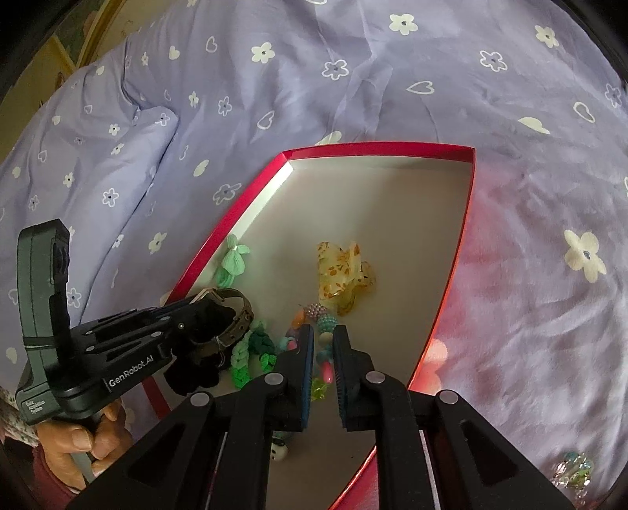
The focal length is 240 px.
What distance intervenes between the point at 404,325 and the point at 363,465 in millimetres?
78

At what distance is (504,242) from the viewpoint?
0.122 m

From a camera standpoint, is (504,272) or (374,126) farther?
(374,126)

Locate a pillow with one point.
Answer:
(98, 157)

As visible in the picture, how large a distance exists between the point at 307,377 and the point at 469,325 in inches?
3.59

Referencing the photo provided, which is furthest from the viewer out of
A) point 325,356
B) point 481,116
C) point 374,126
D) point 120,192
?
point 120,192

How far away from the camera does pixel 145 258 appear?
30.8cm

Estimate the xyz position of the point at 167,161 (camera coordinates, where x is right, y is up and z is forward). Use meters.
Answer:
(-0.383, 0.273, 0.478)

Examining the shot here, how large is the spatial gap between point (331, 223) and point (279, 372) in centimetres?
14.0

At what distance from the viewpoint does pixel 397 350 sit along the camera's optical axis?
0.395 ft

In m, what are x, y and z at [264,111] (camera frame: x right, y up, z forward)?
(-0.091, 0.264, 0.335)

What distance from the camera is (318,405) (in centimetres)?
11.9

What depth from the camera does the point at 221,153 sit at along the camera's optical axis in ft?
1.184

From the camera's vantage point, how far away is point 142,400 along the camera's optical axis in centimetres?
17.0

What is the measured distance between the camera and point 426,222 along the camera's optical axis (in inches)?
6.04

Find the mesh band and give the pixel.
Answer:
(243, 314)

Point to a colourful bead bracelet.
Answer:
(326, 371)

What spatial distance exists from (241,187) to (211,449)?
286mm

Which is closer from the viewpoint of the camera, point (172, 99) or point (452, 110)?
point (452, 110)

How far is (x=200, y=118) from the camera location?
1.374 feet
